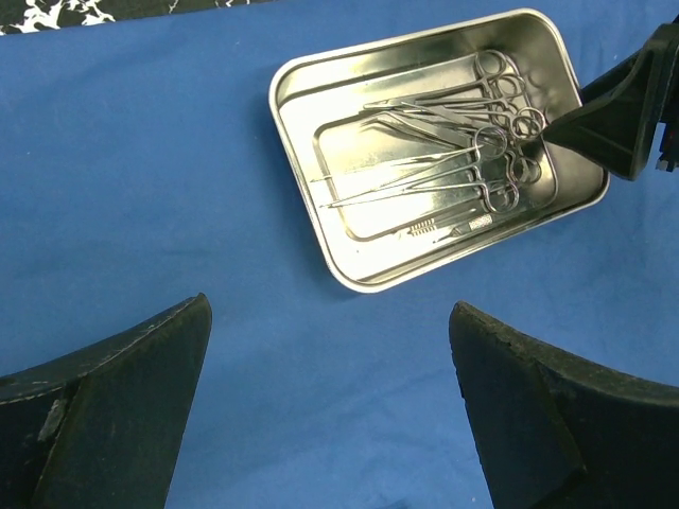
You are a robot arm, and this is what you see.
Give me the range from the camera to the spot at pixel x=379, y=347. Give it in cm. The spot at pixel x=379, y=347 sits about 30.4 cm away.
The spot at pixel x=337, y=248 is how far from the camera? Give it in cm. Around 30.4 cm.
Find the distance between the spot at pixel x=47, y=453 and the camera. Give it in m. Estimated at 0.066 m.
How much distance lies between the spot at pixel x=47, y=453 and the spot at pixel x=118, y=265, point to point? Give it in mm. Close to 223 mm.
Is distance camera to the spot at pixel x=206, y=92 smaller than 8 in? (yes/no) no
